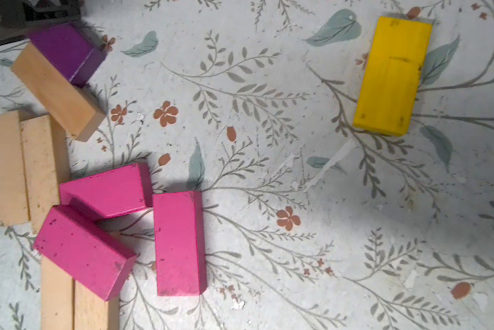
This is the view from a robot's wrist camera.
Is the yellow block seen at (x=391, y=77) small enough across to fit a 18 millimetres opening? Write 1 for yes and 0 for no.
0

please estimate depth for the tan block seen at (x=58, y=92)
23.5 centimetres from the camera.

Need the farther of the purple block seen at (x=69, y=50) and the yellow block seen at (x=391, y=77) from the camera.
The purple block, I'd say.

